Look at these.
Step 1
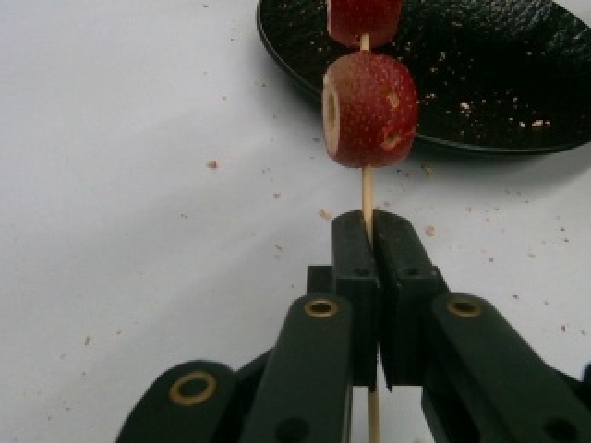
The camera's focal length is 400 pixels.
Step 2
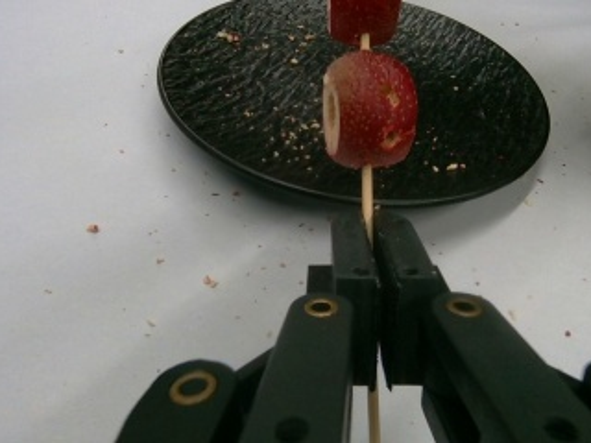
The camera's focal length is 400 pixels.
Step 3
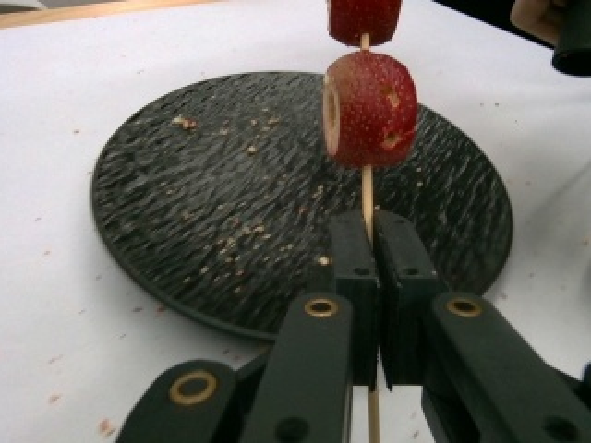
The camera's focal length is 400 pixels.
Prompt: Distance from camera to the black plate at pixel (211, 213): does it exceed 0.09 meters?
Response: yep

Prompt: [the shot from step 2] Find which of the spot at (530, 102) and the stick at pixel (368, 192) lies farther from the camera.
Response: the spot at (530, 102)

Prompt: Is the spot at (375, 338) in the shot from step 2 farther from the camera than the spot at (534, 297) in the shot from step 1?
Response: nope

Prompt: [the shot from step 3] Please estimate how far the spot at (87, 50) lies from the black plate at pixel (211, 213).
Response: 0.224 meters

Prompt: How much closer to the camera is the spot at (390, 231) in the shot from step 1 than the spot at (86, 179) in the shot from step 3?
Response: 0.131 meters

